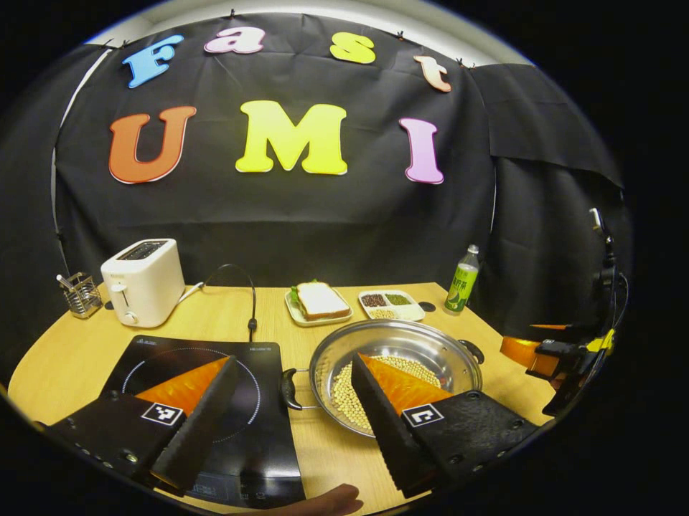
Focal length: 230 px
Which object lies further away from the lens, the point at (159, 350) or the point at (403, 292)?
The point at (403, 292)
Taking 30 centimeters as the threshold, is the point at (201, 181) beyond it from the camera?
Yes
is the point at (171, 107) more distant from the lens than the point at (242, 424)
Yes
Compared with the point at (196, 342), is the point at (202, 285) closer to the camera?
No
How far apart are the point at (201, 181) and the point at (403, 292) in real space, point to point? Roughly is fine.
About 68 centimeters
